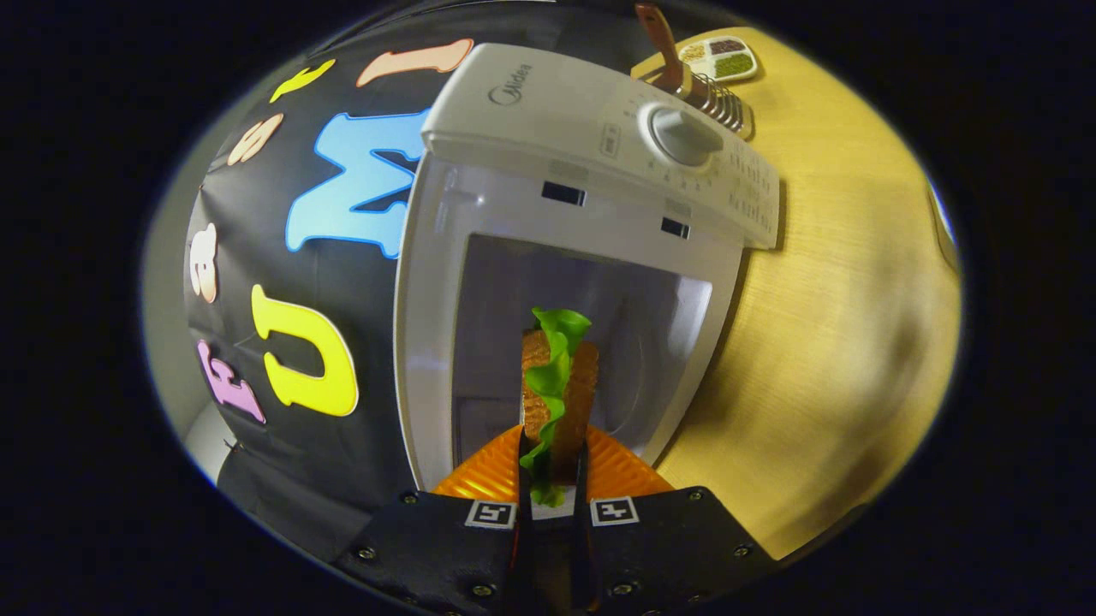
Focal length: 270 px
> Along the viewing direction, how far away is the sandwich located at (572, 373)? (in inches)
I'd say 4.9 inches.
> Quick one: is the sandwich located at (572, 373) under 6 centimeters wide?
yes
